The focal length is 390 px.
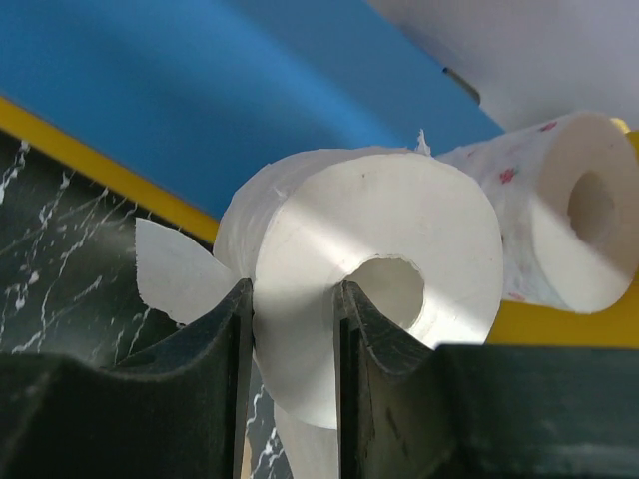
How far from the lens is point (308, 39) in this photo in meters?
0.272

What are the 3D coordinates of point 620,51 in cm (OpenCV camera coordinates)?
(30.0, -19.2, 38.9)

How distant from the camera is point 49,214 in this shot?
1.057ft

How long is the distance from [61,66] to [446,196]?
211 millimetres

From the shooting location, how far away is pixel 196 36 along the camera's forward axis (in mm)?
240

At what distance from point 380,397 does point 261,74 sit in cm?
24.1

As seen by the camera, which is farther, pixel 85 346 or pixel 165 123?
pixel 85 346

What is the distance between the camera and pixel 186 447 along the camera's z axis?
0.066 metres

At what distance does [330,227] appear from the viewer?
13.6 cm

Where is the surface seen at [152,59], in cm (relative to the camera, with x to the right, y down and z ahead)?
(-9.9, -10.8, 22.9)

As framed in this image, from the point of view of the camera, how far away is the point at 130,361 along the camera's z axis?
73 mm

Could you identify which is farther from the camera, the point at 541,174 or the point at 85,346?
the point at 85,346

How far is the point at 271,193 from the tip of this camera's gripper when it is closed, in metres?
0.037

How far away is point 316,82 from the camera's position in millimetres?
274

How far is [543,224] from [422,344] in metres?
0.149

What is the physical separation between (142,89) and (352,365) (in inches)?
8.13

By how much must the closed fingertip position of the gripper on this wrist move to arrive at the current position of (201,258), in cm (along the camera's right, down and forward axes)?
(-4.7, -1.0, 3.1)

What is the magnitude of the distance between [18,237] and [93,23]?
7.54 inches

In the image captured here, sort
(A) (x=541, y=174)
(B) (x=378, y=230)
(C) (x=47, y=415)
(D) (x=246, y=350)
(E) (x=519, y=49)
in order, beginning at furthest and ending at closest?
(E) (x=519, y=49)
(A) (x=541, y=174)
(B) (x=378, y=230)
(D) (x=246, y=350)
(C) (x=47, y=415)

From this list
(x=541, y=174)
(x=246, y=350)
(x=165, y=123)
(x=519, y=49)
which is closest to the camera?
(x=246, y=350)

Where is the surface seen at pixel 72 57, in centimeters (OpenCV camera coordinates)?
(-13.5, -10.1, 21.1)

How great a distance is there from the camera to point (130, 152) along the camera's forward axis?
22.2 cm

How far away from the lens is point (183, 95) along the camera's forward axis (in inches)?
9.28

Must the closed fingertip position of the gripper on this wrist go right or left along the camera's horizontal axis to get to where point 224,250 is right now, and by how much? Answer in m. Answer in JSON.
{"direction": "left", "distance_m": 0.037}

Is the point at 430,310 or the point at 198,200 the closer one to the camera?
the point at 430,310

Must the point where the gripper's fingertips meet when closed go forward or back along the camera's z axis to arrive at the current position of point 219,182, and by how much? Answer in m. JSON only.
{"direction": "forward", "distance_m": 0.094}

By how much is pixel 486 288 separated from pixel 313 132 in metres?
0.161
